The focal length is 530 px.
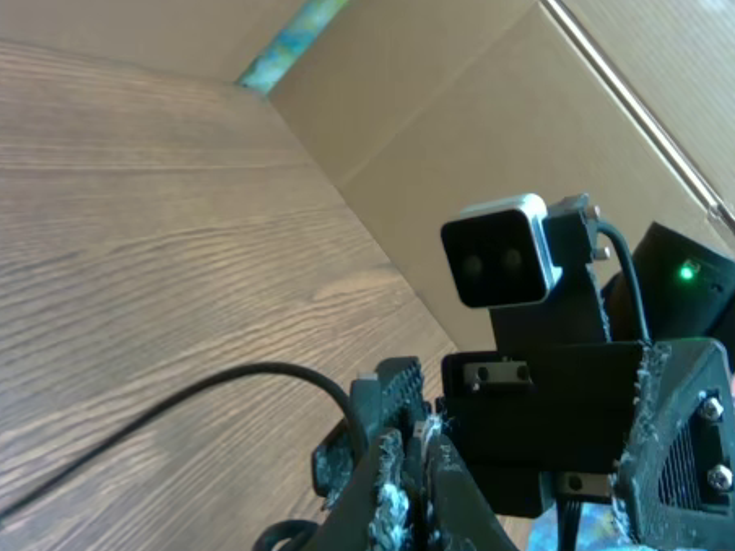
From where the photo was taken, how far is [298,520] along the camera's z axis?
424 mm

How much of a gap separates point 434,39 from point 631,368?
2.362ft

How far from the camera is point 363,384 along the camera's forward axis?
0.701ft

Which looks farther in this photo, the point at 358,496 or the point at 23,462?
the point at 23,462

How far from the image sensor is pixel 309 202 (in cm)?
81.7

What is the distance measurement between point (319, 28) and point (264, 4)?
0.132 meters

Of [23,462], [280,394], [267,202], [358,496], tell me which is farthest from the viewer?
[267,202]

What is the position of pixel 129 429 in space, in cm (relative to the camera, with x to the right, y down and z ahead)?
(-17.4, 11.4, 41.0)

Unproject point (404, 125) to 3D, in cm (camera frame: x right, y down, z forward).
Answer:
(6.0, -23.8, 83.7)

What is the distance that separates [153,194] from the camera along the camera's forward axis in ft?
1.910

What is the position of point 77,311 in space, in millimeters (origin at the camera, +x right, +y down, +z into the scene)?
(-227, 28, 440)

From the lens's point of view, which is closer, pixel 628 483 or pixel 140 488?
pixel 628 483

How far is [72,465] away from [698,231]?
2.447ft

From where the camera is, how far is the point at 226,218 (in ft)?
2.124

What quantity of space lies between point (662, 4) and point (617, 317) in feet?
1.994

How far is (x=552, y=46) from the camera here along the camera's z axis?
2.358ft

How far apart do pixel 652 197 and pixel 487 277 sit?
1.973 ft

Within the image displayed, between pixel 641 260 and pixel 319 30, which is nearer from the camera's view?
pixel 641 260

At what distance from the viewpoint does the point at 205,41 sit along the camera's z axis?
74.8 centimetres

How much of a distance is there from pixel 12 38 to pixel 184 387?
1.340 feet

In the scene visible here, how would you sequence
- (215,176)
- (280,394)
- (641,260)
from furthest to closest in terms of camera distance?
1. (215,176)
2. (280,394)
3. (641,260)

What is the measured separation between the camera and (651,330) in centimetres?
24.9

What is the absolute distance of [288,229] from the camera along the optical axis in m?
0.725
